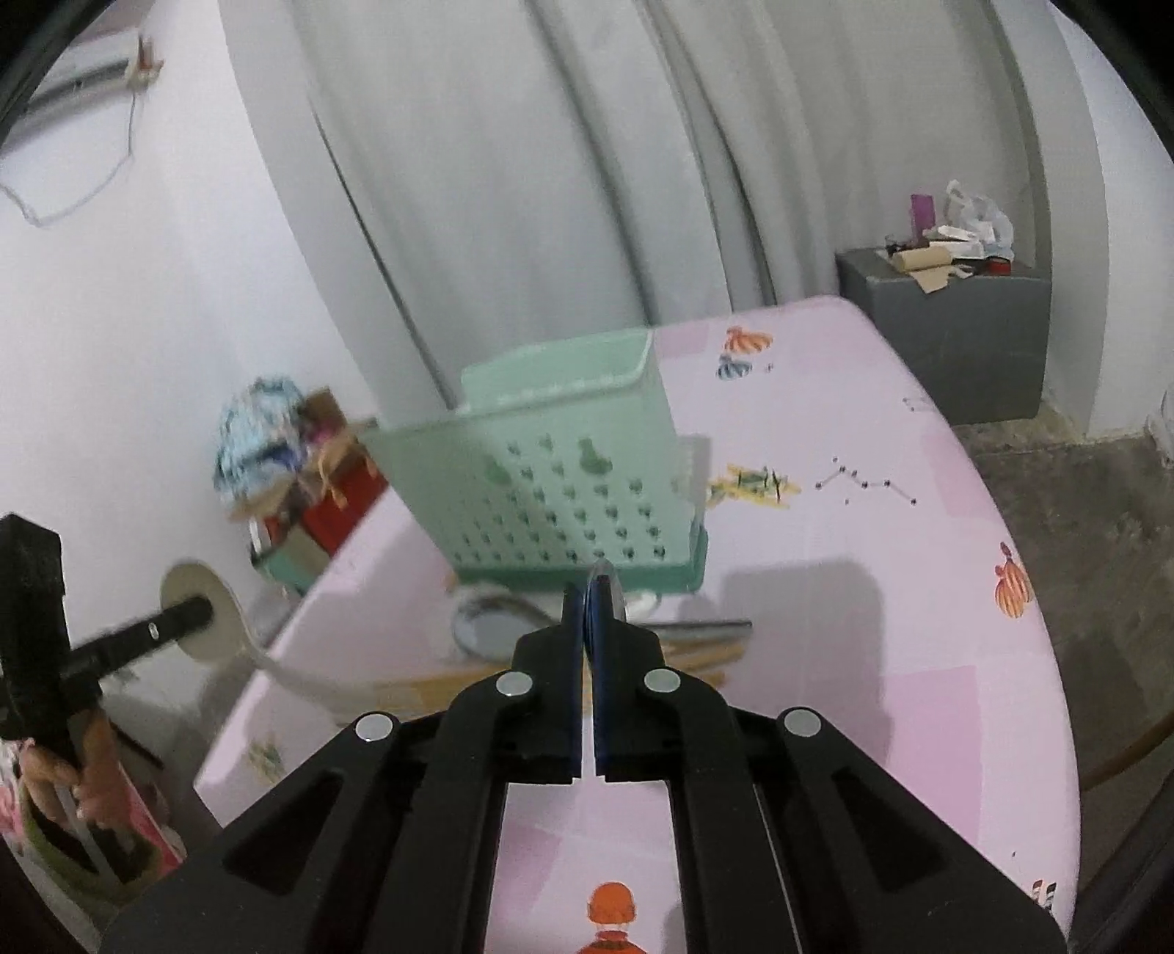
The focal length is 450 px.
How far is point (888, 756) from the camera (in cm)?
13.7
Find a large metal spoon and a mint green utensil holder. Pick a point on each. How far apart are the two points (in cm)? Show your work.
Large metal spoon: at (492, 624), depth ~ 26.0 cm
Mint green utensil holder: at (558, 478), depth ~ 23.0 cm
Gap across the image ~ 9.8 cm
Depth gap = 26.0 - 23.0 = 3.0 cm
Straight-line distance = sqrt(gap across the image**2 + depth gap**2) = sqrt(9.8**2 + 3.0**2) = 10.2 cm
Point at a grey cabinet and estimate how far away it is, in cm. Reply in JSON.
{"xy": [947, 331], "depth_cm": 72.3}
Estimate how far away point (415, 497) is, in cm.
27.5
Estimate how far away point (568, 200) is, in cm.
93.9
